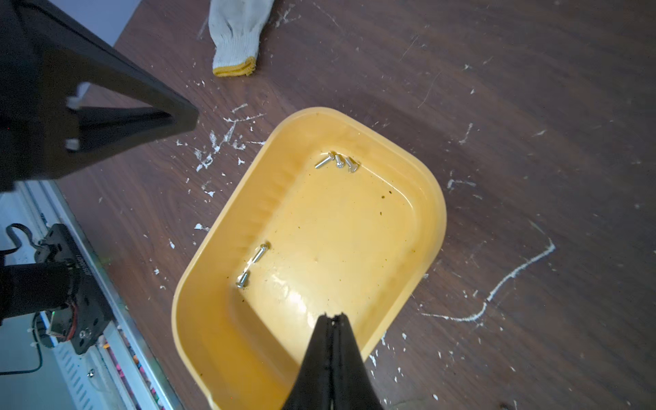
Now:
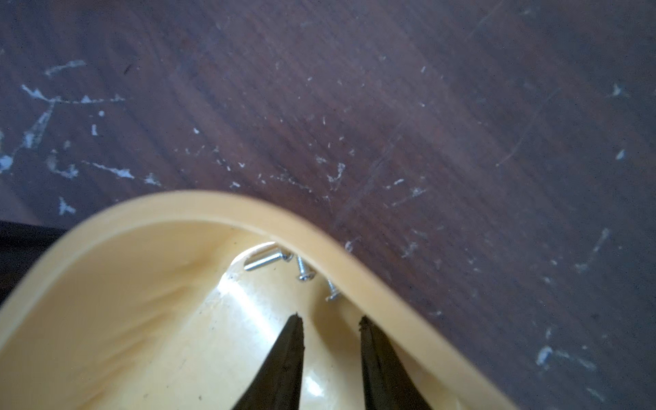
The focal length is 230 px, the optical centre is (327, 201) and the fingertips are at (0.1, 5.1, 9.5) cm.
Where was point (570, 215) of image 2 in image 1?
[454, 121]
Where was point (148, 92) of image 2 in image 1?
[272, 110]
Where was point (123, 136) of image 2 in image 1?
[262, 128]
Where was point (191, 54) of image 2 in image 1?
[288, 91]
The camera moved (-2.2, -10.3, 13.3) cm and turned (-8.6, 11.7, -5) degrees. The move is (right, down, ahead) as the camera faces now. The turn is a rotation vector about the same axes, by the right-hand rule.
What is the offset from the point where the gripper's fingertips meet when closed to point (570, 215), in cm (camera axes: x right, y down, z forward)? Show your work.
Match in image 1: (454, 121)
Lens distortion: small
With the camera's turn undone = (454, 121) rotated by (8.6, -11.7, 5) degrees = (411, 99)
Parallax in x = 411 - 570 = -159 px
Pixels from centre = 411 - 327 = 84 px
Depth = (focal length * move right - pixels from centre * move ahead) / parallax = (230 * (-2.2) - 84 * 13.3) / (-159) = (-506 - 1117.2) / (-159) = -1623.2 / (-159) = 10.2 cm
Right of the camera = (x - centre x) * depth / focal length = (570 - 327) * 10.2 / 230 = 10.8 cm
Down from the camera = (y - centre y) * depth / focal length = (215 - 201) * 10.2 / 230 = 0.6 cm
Offset = (right, down, depth) - fingertips = (10.8, 0.6, 10.2) - (0.1, 5.1, 9.5) = (10.7, -4.5, 0.7) cm
Would the fingertips close on that exact spot? no
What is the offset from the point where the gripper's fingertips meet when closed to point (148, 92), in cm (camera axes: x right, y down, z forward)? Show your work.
Match in image 1: (272, 110)
Lens distortion: small
With the camera's turn undone = (272, 110) rotated by (8.6, -11.7, 5) degrees = (224, 51)
Parallax in x = 224 - 148 = 76 px
Pixels from centre = 224 - 327 = -103 px
Depth = (focal length * move right - pixels from centre * move ahead) / parallax = (230 * (-2.2) - (-103) * 13.3) / 76 = (-506 - (-1369.9)) / 76 = 863.9 / 76 = 11.4 cm
Right of the camera ~ -8.9 cm
Down from the camera ~ -5.0 cm
Offset = (right, down, depth) - fingertips = (-8.9, -5.0, 11.4) - (0.1, 5.1, 9.5) = (-9.0, -10.1, 1.9) cm
Would the fingertips close on that exact spot? no
